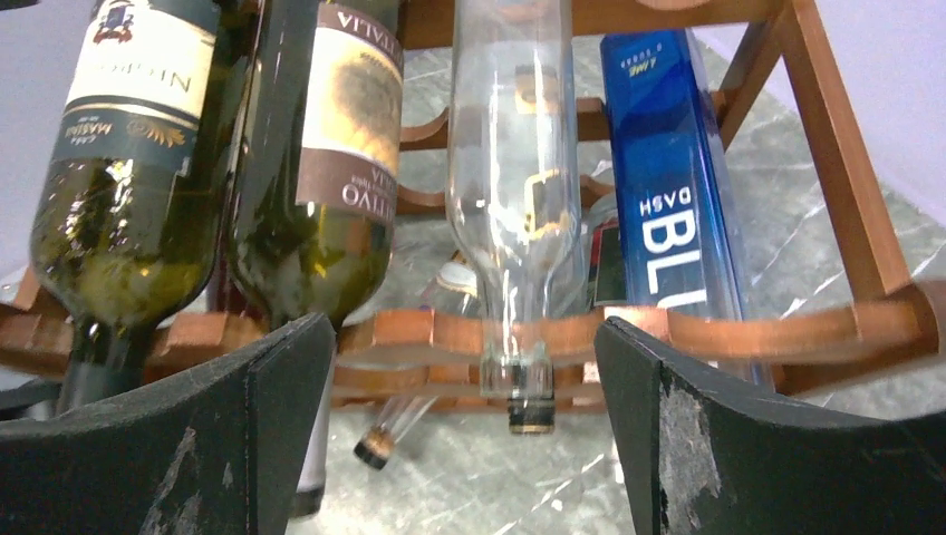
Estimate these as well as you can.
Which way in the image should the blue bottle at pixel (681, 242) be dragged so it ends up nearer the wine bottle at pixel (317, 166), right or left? left
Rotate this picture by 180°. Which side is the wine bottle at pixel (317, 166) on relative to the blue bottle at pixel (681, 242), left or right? right
